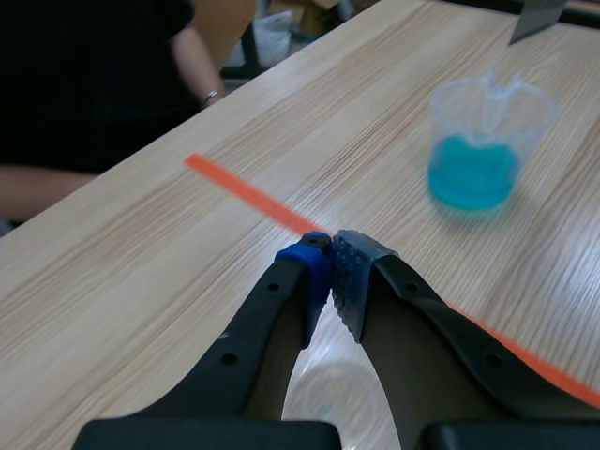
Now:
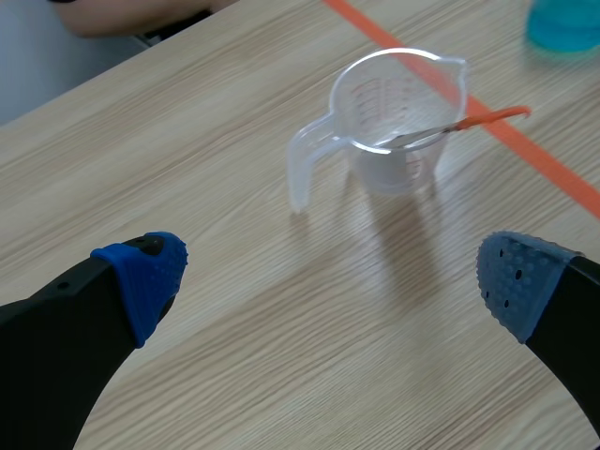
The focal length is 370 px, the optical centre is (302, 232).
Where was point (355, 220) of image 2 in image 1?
out of view
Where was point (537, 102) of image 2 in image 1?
[474, 274]
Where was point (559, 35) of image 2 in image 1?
[468, 197]
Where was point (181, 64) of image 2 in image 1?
[12, 282]
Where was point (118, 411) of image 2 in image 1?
out of view
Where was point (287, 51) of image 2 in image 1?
[163, 244]
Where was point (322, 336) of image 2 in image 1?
out of view
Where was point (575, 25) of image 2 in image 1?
[482, 189]
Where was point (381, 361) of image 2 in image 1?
out of view
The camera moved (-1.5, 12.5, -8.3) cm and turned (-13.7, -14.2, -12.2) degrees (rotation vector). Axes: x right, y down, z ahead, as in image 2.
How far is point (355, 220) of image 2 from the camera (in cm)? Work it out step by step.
In image 1: out of view, so can't triangulate
Depth ≈ 31.6 cm
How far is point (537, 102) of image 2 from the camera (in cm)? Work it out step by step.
In image 1: (474, 274)
Lens distortion: small
Without the rotation = (474, 274) rotated by (13.7, 14.2, 12.2) degrees = (594, 237)
Parallax in y = 237 - 102 = 135 px
Pixels from centre = 237 - 232 = 5 px
Depth = (focal length * move down - pixels from centre * move ahead) / parallax = (370 * 12.5 - 5 * (-8.3)) / 135 = (4625 - (-41.5)) / 135 = 4666.5 / 135 = 34.6 cm
